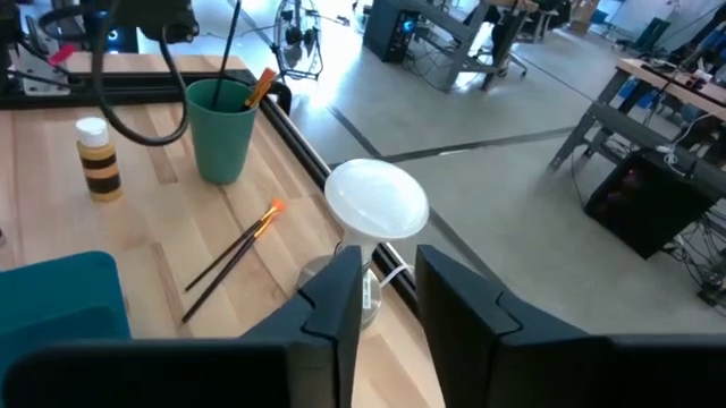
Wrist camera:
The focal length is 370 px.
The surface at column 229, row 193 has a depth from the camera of 1.7 ft.
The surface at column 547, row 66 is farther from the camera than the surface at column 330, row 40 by 3.8 ft.
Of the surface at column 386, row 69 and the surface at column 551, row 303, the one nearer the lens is the surface at column 551, row 303.
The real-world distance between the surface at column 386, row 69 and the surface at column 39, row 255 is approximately 11.1 ft.
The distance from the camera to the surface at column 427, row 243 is 6.0 ft.
